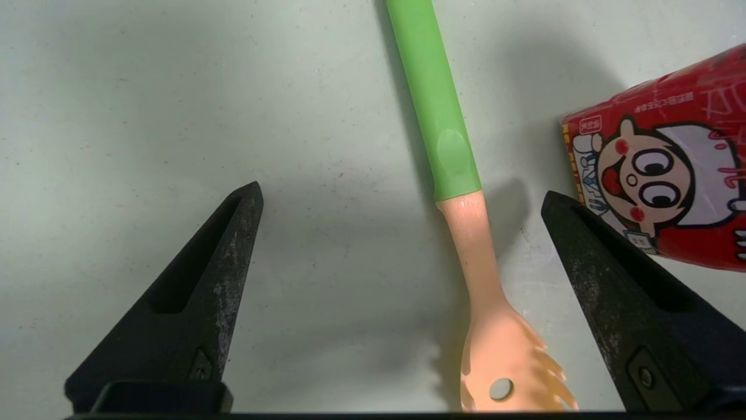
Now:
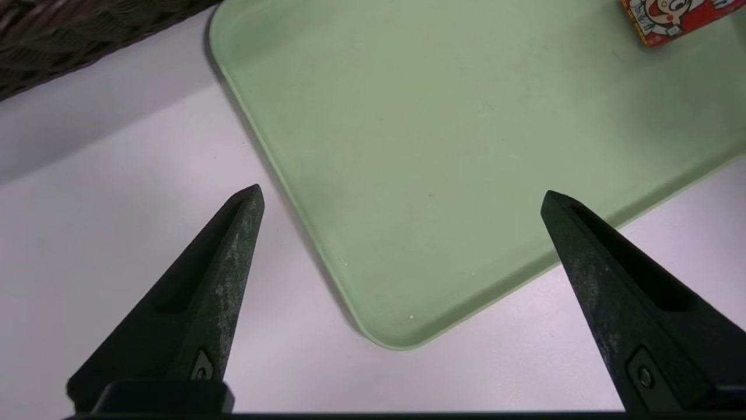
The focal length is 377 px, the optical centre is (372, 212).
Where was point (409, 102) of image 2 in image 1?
[35, 244]
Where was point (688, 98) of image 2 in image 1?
hidden
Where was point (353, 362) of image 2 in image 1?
out of view
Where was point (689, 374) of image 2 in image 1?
on the gripper
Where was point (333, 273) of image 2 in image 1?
out of view
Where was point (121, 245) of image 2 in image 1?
out of view
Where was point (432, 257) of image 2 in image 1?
out of view
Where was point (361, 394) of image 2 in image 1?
out of view
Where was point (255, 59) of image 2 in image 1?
out of view
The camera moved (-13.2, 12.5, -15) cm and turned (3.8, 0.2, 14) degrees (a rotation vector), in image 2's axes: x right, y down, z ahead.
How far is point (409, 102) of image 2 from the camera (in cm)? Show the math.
Same point in image 1: (35, 244)
Lens distortion: small
Without the rotation = (35, 244) rotated by (-3.8, -0.2, -14) degrees = (49, 352)
Parallax in x = 49 − 409 = -360 px
Pixels from centre = 49 − 372 = -323 px
Depth = (focal length × move right − pixels from centre × move ahead) / parallax = (377 × (-13.2) − (-323) × (-15)) / (-360) = (-4976.4 − 4845) / (-360) = -9821.4 / (-360) = 27.3 cm
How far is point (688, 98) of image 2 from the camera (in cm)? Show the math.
Same point in image 1: hidden, so can't triangulate
Estimated depth ≈ 29.4 cm
